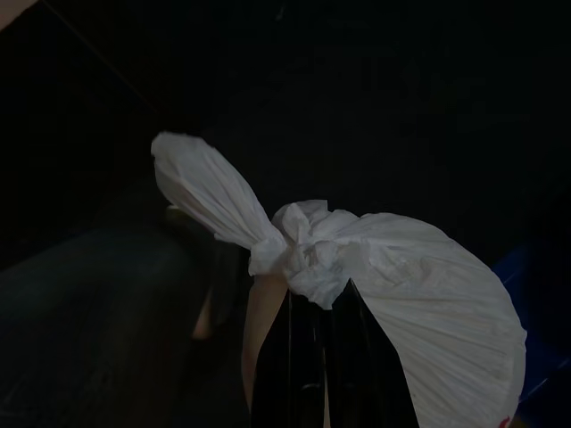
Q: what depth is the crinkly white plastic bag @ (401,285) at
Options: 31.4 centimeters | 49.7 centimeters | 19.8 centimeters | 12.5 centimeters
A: 12.5 centimeters
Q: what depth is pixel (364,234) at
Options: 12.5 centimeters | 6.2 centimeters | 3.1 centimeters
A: 12.5 centimeters
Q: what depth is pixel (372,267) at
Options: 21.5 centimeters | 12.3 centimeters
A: 12.3 centimeters
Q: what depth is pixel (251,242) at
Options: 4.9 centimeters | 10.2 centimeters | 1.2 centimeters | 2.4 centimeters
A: 10.2 centimeters
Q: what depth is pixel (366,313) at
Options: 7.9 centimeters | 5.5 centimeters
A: 7.9 centimeters
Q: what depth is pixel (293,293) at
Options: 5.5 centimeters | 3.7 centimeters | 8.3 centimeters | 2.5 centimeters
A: 8.3 centimeters
